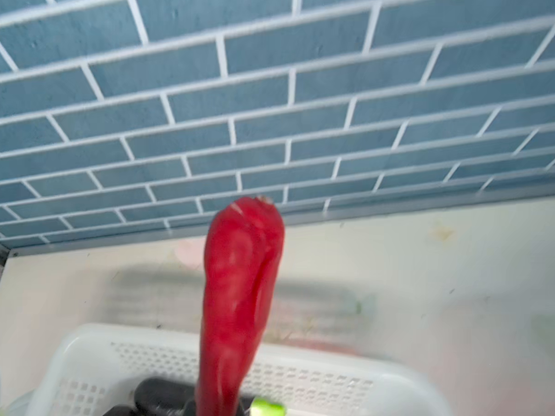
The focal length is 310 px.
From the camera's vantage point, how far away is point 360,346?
14.82 inches

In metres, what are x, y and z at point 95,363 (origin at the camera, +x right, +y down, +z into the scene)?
(-0.192, 0.154, 0.283)

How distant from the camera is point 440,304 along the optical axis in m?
0.408

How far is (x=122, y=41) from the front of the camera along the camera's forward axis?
0.814 ft

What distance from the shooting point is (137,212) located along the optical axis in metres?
0.423

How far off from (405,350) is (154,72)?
1.254 ft

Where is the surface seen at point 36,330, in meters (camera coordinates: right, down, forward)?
(-0.341, 0.162, 0.365)

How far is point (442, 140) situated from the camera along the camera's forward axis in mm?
417

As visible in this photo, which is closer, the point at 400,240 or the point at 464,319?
the point at 464,319

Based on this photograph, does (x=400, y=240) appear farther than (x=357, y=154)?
Yes

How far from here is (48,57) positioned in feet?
0.793

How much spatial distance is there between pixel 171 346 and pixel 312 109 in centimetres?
26.3

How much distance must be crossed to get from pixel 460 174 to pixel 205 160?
0.339 metres

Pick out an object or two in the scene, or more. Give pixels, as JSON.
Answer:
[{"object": "chili", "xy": [239, 295]}]

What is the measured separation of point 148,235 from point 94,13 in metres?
0.299

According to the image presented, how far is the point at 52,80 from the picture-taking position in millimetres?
257

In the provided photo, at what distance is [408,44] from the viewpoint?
1.018ft

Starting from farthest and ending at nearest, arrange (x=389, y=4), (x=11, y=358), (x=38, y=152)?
(x=11, y=358)
(x=38, y=152)
(x=389, y=4)
